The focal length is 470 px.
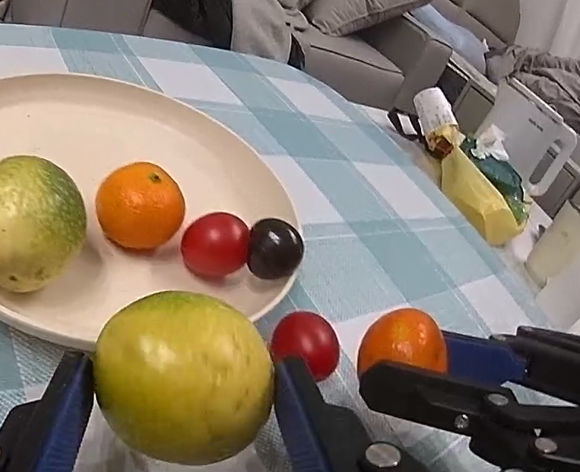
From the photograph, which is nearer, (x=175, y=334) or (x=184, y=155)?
(x=175, y=334)

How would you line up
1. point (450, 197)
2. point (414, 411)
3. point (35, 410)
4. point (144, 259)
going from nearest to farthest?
point (35, 410)
point (414, 411)
point (144, 259)
point (450, 197)

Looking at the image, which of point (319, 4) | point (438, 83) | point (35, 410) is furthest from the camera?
point (438, 83)

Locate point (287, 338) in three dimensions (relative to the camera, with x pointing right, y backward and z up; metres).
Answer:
(0.000, -0.190, -0.042)

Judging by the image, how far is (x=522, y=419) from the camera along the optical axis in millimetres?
121

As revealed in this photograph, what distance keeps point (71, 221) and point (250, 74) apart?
1.193 ft

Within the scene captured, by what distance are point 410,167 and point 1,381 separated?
437mm

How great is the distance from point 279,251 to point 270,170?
0.082 metres

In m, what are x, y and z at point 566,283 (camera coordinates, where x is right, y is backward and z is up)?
(0.403, -0.584, -0.064)

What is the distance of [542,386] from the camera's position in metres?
0.180

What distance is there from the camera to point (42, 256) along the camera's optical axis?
140 mm

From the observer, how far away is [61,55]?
328mm

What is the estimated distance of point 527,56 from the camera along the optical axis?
2.112 metres

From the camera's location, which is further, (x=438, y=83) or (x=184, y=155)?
(x=438, y=83)

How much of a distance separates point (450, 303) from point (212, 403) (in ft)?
0.843

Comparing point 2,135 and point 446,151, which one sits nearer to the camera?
point 2,135

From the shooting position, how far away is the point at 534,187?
902 mm

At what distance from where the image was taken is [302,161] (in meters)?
0.366

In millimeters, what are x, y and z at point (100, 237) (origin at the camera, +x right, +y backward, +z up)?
(-86, -202, -1)

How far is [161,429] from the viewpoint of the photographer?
0.329 ft

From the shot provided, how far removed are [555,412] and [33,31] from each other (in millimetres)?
446

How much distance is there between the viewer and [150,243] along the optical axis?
0.199 metres

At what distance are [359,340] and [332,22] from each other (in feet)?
4.510
